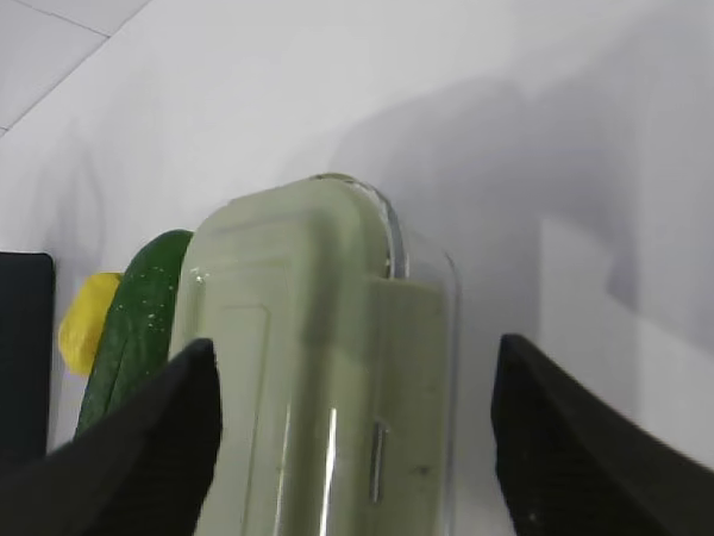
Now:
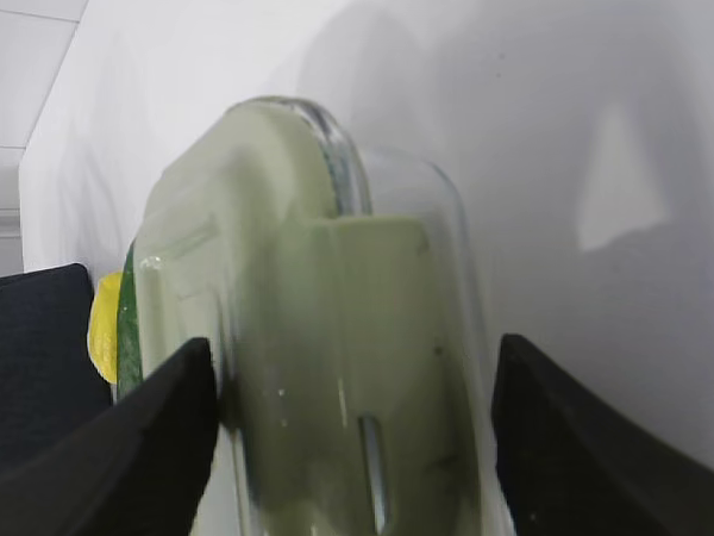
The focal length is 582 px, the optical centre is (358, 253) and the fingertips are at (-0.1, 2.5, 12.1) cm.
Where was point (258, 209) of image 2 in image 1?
[328, 257]
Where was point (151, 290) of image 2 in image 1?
[195, 296]
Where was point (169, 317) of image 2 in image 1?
[206, 322]
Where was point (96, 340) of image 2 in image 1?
[73, 329]
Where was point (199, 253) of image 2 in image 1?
[256, 276]
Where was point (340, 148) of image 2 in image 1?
[397, 229]
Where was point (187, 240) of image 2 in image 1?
[247, 263]
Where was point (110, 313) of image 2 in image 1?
[96, 308]
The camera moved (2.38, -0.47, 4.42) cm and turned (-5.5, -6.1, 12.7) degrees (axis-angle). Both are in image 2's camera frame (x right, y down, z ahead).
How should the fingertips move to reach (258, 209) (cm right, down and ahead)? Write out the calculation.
Same point in image 1: (328, 257)
Lens distortion: small
With the camera's turn undone = (328, 257) rotated by (5.5, 6.1, -12.7) degrees = (385, 201)
Shift in x = 385 − 258 = 127 px
Pixels from centre = 385 − 358 = 27 px
Depth = (focal length × move right − pixels from centre × move ahead) ÷ shift = (582 × 2.38 − 27 × 4.42) ÷ 127 = (1385.16 − 119.34) ÷ 127 = 1265.82 ÷ 127 = 10.0 cm
Right of the camera = (x − centre x) × depth ÷ focal length = (258 − 358) × 10.0 ÷ 582 = -1.7 cm
Down from the camera = (y − centre y) × depth ÷ focal length = (209 − 253) × 10.0 ÷ 582 = -0.8 cm
From the fingertips = (right, down, depth) − fingertips = (-1.7, -0.8, 10.0) − (-0.1, 2.5, 12.1) = (-1.6, -3.3, -2.1) cm
Is that point where the fingertips would close? no
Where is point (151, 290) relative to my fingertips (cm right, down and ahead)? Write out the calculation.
Same point in image 1: (195, 296)
Lens distortion: small
With the camera's turn undone = (195, 296) rotated by (5.5, 6.1, -12.7) degrees = (267, 267)
Shift in x = 267 − 151 = 116 px
Pixels from centre = 267 − 358 = -91 px
Depth = (focal length × move right − pixels from centre × move ahead) ÷ shift = (582 × 2.38 − (-91) × 4.42) ÷ 116 = (1385.16 − (-402.22)) ÷ 116 = 1787.38 ÷ 116 = 15.4 cm
Right of the camera = (x − centre x) × depth ÷ focal length = (151 − 358) × 15.4 ÷ 582 = -5.5 cm
Down from the camera = (y − centre y) × depth ÷ focal length = (290 − 253) × 15.4 ÷ 582 = 1.0 cm
From the fingertips = (right, down, depth) − fingertips = (-5.5, 1.0, 15.4) − (-0.1, 2.5, 12.1) = (-5.4, -1.5, 3.3) cm
Is that point where the fingertips would close? no
